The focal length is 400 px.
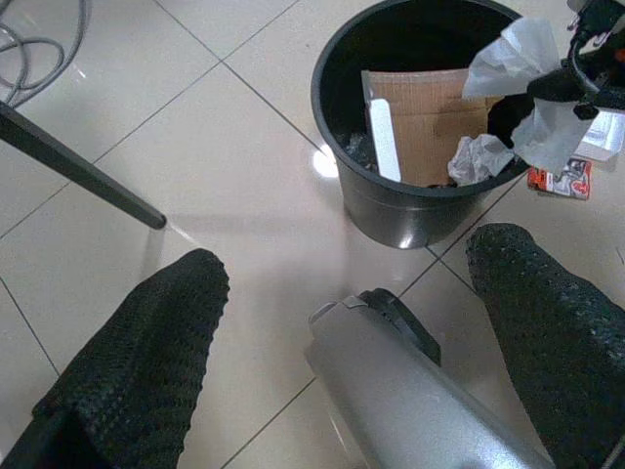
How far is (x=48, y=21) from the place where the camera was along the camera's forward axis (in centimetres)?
86.1

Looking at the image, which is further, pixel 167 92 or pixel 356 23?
pixel 167 92

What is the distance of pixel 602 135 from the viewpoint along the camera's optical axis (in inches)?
24.77

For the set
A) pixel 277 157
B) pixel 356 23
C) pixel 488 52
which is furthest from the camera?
pixel 277 157

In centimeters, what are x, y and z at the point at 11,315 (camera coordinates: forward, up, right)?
(67.5, -13.4, -52.3)

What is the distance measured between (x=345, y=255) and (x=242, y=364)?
0.231m

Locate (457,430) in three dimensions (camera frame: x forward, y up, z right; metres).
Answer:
(0.169, -0.082, 0.059)

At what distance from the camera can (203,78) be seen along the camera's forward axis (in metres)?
0.777

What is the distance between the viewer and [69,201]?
727mm

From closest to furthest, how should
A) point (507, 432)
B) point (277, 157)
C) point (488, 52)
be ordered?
point (507, 432)
point (488, 52)
point (277, 157)

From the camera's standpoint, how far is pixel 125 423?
2.27 inches

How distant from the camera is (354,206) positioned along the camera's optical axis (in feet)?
1.791

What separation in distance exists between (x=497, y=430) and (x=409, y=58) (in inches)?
18.87

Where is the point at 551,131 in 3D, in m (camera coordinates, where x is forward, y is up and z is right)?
(0.342, 0.091, 0.202)

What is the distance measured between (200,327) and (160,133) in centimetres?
74.9

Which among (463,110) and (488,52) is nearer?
(488,52)

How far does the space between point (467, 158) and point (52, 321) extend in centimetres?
69.4

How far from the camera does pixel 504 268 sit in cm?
8.3

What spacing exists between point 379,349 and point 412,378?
0.105 ft

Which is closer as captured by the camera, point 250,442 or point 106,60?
point 250,442

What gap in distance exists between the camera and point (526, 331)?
0.074 meters

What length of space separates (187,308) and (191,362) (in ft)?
0.039

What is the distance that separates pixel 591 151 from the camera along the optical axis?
2.071ft
